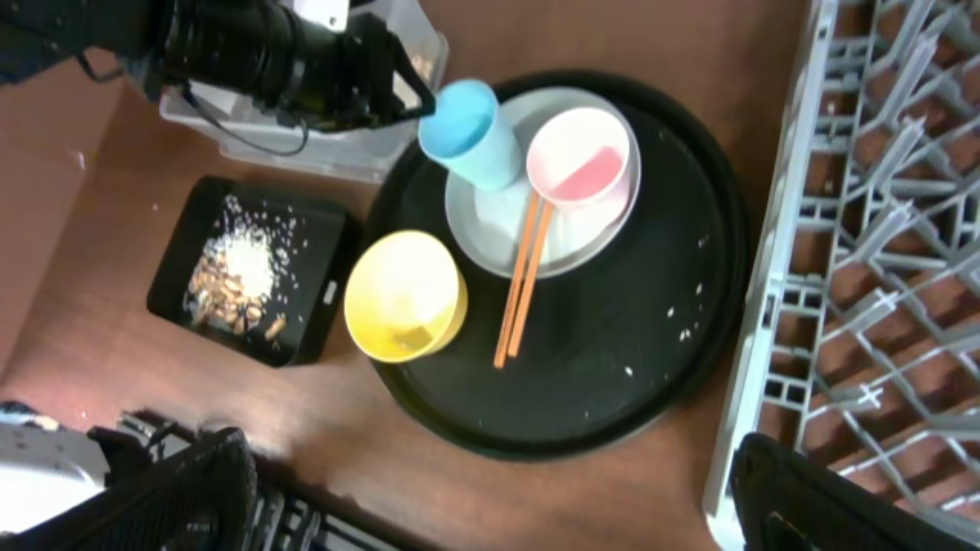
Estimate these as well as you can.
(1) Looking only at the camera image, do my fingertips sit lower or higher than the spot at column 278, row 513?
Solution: The fingertips are higher in the camera image.
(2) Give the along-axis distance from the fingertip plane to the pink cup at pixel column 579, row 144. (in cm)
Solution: The pink cup at pixel column 579, row 144 is 34.0 centimeters ahead.
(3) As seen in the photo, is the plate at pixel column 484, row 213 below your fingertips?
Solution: No.
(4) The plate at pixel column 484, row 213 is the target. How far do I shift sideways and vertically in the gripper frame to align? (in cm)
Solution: Go 0.4 centimeters left and 7.7 centimeters down.
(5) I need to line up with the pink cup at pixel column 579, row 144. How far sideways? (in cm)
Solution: Looks like 7.4 centimeters right.
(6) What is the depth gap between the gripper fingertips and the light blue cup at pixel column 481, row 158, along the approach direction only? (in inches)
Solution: Around 13.8 inches to go.
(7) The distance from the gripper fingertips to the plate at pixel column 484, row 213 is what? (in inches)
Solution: roughly 16.0 inches
